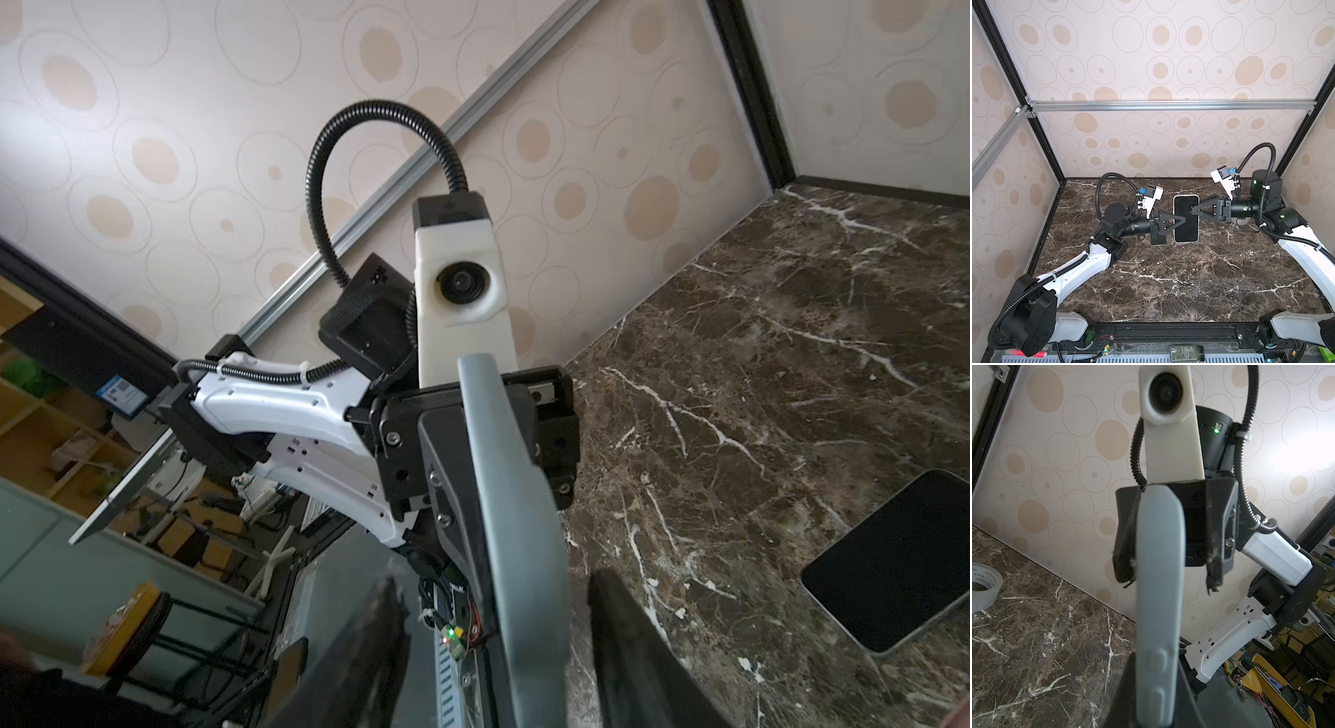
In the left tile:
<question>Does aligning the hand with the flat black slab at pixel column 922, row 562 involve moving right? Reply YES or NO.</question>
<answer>YES</answer>
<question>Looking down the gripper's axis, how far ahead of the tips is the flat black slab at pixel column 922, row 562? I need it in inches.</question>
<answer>~5.9 inches</answer>
